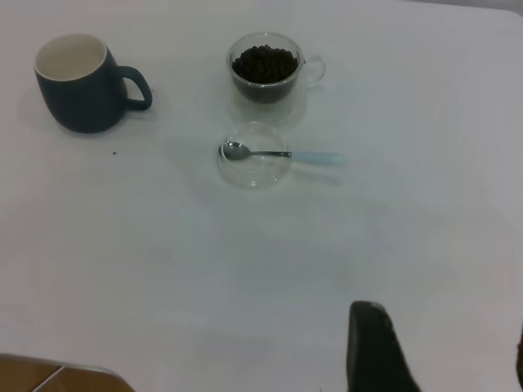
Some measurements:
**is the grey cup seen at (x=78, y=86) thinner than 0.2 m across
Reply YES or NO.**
YES

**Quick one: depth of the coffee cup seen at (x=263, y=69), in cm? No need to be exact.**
Somewhere near 56 cm.

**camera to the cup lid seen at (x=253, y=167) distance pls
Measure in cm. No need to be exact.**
Its depth is about 56 cm.

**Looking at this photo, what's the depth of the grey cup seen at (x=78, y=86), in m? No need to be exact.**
Its depth is about 0.53 m.

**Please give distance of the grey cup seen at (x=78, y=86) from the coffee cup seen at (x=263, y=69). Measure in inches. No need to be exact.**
Looks like 8 in.

